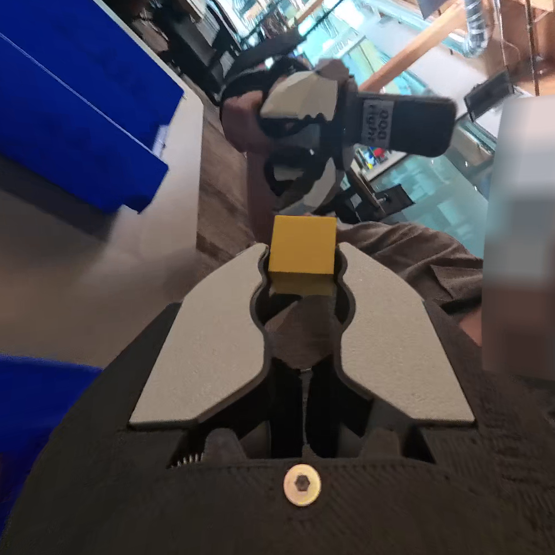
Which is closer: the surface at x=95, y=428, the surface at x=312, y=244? Looking at the surface at x=95, y=428 and the surface at x=312, y=244, what sits nearer the lens is the surface at x=95, y=428.
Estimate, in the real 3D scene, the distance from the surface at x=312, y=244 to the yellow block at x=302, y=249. The Euclidean distance from the surface at x=312, y=244 to the yellow block at x=302, y=249 measures 0.004 meters.
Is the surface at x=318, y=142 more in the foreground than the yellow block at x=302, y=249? no
